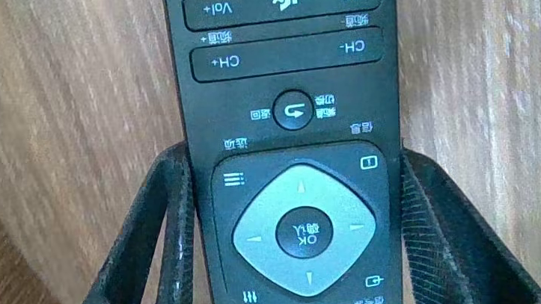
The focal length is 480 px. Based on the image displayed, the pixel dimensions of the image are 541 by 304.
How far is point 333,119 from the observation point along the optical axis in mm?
106

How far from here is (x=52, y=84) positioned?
0.137 metres

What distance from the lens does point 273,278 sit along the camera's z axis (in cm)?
11.1

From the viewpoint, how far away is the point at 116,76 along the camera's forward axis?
13.5cm

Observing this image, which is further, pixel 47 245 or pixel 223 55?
pixel 47 245

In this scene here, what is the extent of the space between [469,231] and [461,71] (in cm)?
5.5

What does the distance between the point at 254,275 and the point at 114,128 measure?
0.062 m

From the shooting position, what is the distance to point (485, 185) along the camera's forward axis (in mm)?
145

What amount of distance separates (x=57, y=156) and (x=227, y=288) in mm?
70

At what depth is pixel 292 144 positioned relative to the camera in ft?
0.352

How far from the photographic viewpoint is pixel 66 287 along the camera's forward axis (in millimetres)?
159

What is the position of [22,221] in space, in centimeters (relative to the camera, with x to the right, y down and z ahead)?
(-8.0, 2.2, 15.0)

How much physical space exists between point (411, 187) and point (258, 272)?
3.9 cm

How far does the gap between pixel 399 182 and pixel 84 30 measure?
9.2 centimetres

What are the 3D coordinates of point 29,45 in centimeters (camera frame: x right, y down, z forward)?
(-6.8, -3.0, 13.3)

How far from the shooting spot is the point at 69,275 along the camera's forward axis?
0.158 metres

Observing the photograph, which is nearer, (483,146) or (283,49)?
(283,49)

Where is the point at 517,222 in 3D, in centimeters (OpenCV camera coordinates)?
(7.4, 2.2, 14.9)

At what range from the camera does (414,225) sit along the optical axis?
0.343ft

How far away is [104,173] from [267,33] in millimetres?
74
